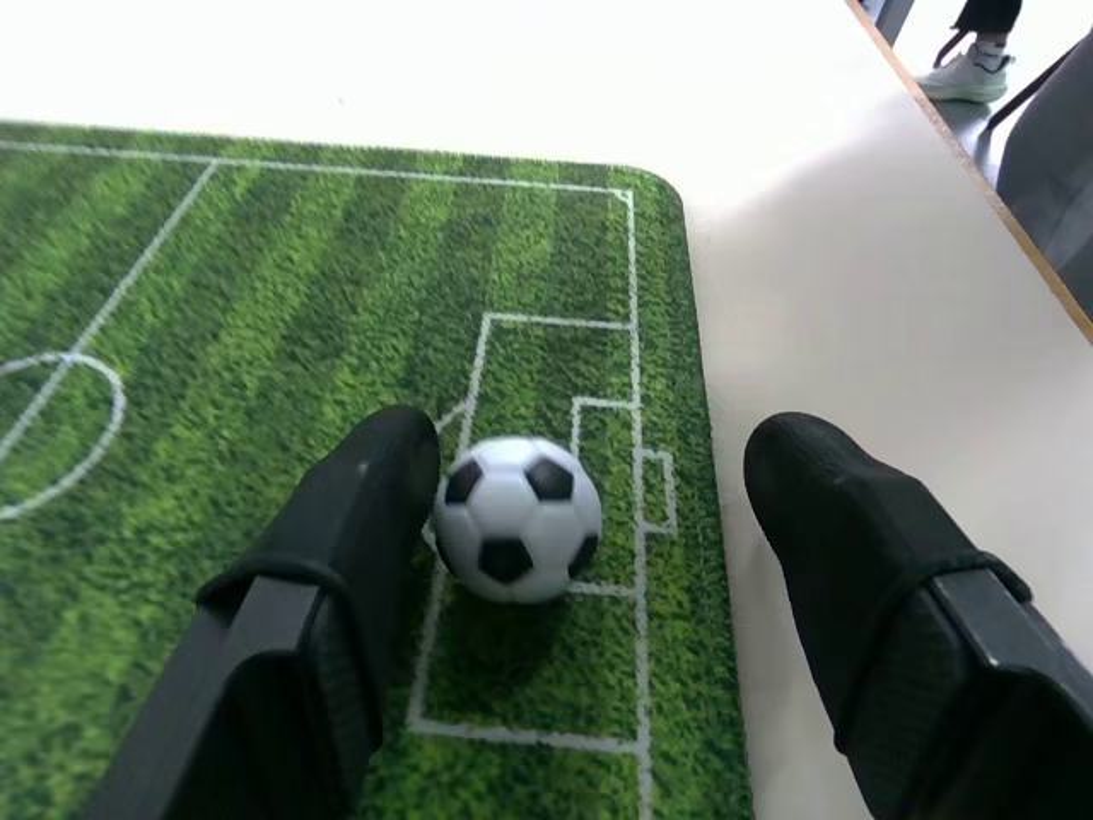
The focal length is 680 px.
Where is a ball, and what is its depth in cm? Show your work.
Location: (518, 516)
Edges: (432, 520), (602, 520)
Span in the image = 602 - 432 = 170 px
Physical span ≈ 2.4 cm
Distance = focal length · physical span / span in the image = 680 · 2.4 / 170 = 9.6 cm
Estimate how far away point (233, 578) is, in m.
0.064
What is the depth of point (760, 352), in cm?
13.9
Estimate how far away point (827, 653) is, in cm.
8.1
